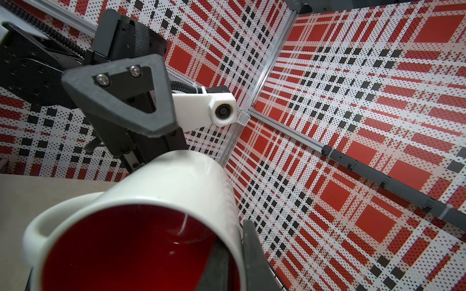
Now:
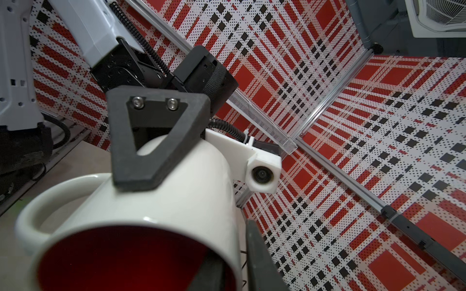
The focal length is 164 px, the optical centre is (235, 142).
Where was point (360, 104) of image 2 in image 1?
[295, 64]
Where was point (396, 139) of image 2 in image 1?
[324, 88]
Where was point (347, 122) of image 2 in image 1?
[287, 83]
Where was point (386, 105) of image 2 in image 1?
[313, 60]
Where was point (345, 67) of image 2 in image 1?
[277, 31]
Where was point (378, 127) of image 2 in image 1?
[311, 82]
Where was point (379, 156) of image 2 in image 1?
[315, 106]
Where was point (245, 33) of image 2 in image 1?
[168, 10]
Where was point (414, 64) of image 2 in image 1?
[329, 19]
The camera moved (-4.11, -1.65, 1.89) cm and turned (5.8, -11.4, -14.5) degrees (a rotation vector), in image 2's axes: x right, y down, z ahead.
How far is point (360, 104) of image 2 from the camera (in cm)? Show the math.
Match in image 1: (295, 64)
Lens distortion: small, but non-square pixels can throw off triangulation
Depth ≈ 68.5 cm
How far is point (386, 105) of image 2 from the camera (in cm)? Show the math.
Match in image 1: (313, 60)
Lens distortion: small, but non-square pixels can throw off triangulation
Depth ≈ 61.0 cm
